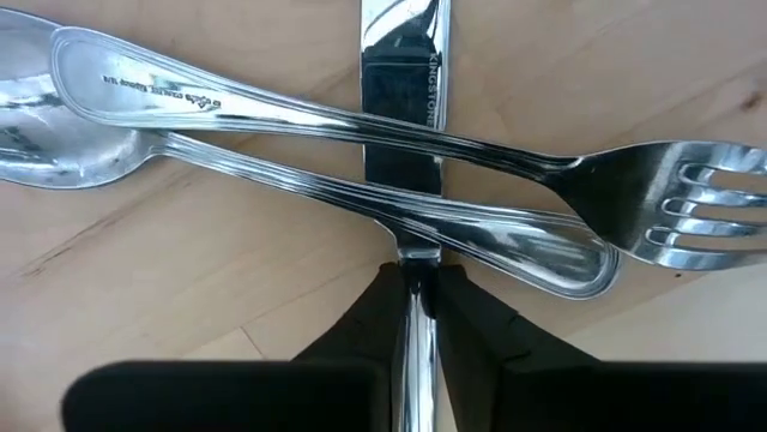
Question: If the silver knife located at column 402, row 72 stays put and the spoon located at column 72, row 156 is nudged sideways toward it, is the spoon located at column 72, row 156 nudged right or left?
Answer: right

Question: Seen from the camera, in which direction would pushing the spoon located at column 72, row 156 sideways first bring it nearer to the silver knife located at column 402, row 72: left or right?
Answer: right

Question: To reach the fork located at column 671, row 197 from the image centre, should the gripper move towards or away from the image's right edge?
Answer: towards

